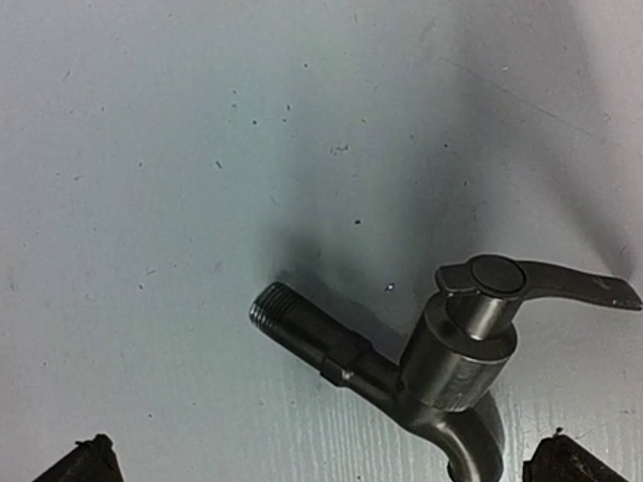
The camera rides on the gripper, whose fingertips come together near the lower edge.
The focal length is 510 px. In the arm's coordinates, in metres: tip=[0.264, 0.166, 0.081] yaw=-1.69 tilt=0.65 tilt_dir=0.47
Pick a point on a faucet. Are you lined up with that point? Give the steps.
Faucet: at (462, 343)
Spot straight below the gripper: (405, 396)
Gap right in the picture ≈ 0.019 m
Gap up in the picture ≈ 0.019 m
Picture right, in the arm's axes = (cos(yaw), sin(yaw)) = (cos(-1.69), sin(-1.69)) = (-0.119, -0.993)
Picture up, in the arm's axes = (-sin(yaw), cos(yaw)) = (0.993, -0.119)
Move = gap right · picture right + gap up · picture up = 0.019 · (-0.119, -0.993) + 0.019 · (0.993, -0.119) = (0.017, -0.021) m
Target = tip + move = (0.264, 0.166) + (0.017, -0.021) = (0.281, 0.145) m
Distance to move = √(0.017² + (-0.021)²) = 0.027 m
Lined up (within 0.02 m)? 0.027 ≥ 0.02, so no
